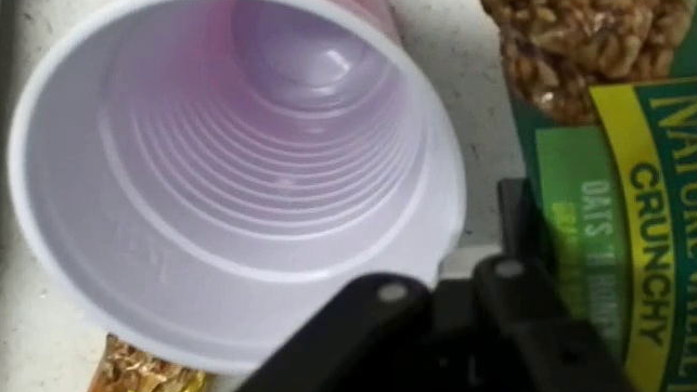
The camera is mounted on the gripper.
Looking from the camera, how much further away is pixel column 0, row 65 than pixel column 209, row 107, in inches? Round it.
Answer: About 2 inches
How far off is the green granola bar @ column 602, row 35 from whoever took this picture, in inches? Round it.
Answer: About 5 inches
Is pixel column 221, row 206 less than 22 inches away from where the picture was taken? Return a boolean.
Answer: True
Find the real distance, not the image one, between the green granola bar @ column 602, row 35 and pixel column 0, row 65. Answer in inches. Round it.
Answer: About 9 inches
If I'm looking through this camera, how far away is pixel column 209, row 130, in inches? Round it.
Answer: About 9 inches
